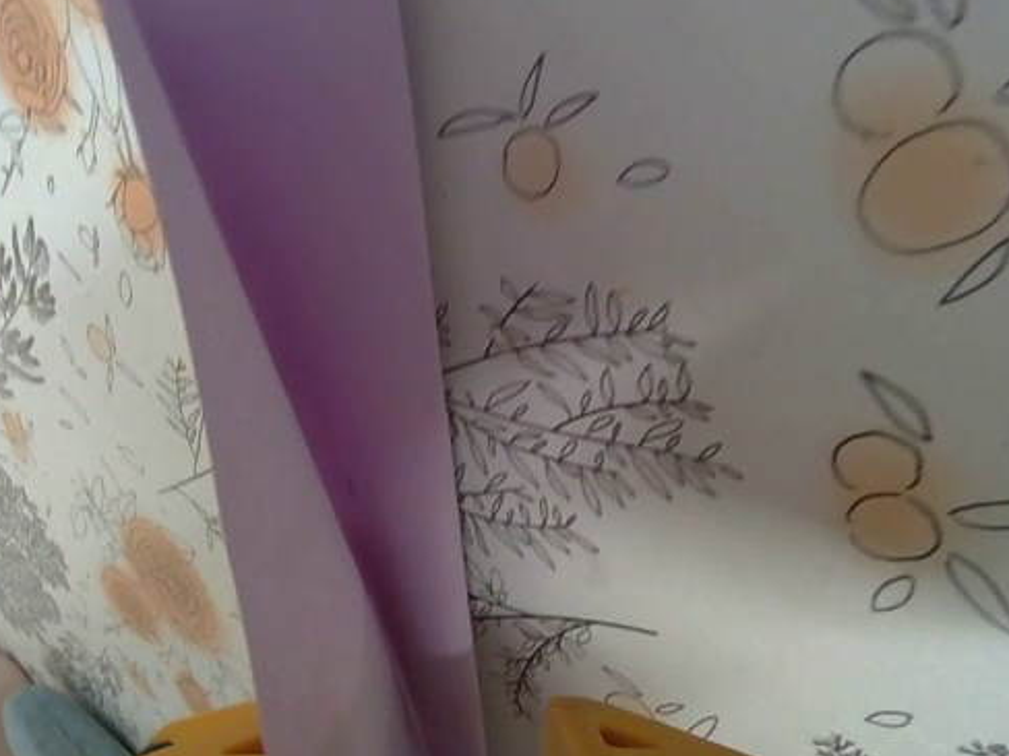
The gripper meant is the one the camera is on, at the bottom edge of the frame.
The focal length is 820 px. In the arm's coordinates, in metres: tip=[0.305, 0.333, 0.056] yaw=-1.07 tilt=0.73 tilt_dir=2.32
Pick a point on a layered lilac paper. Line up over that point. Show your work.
Layered lilac paper: at (261, 63)
Where the gripper would land: (620, 555)
Offset right in the picture ≈ -0.055 m
Offset up in the picture ≈ 0.062 m
Picture right, in the arm's axes = (cos(yaw), sin(yaw)) = (cos(-1.07), sin(-1.07)) = (0.480, -0.877)
Picture up, in the arm's axes = (-sin(yaw), cos(yaw)) = (0.877, 0.480)
Move = offset right × picture right + offset up × picture up = -0.055 × (0.480, -0.877) + 0.062 × (0.877, 0.480) = (0.028, 0.078) m
Target = tip + move = (0.305, 0.333) + (0.028, 0.078) = (0.333, 0.411) m
Length of the move = √(0.028² + 0.078²) = 0.083 m
Lined up before the move (within 0.02 m)? 0.083 ≥ 0.02, so no
